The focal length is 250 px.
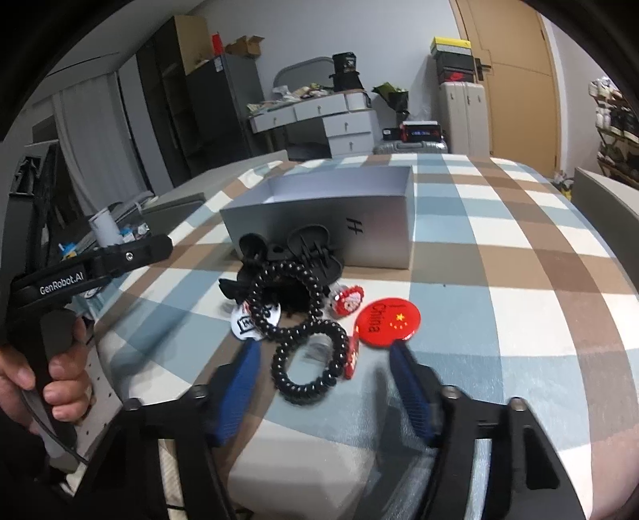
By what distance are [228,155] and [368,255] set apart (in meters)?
2.182

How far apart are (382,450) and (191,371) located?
0.140m

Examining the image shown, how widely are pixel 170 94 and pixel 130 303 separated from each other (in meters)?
2.728

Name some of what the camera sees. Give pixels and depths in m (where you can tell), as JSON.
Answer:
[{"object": "black coiled hair tie", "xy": [308, 360]}, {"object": "open grey box", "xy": [379, 230], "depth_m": 0.181}, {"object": "small red charm", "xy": [348, 300], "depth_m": 0.163}, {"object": "checked tablecloth", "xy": [519, 280], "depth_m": 0.154}, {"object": "red round badge", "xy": [385, 320], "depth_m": 0.151}, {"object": "white badge", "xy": [250, 322], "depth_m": 0.173}]

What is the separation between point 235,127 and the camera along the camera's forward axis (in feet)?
5.496

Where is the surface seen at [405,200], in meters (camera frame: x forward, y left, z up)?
(0.162, -0.056, 0.055)

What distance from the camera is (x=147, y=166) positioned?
2.233m

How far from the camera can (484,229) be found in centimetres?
22.0

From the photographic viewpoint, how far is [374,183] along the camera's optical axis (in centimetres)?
25.0

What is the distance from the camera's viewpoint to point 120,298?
0.884 ft

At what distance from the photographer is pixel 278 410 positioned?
0.399 feet

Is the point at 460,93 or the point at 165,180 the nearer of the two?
the point at 460,93

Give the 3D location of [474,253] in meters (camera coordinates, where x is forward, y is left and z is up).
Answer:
(0.194, -0.135, 0.023)

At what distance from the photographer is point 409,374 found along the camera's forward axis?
3.43 inches

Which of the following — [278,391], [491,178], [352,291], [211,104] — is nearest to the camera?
[278,391]

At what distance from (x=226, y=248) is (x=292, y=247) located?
167mm

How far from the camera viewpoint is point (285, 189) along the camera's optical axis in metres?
0.296

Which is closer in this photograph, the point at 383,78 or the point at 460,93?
the point at 460,93
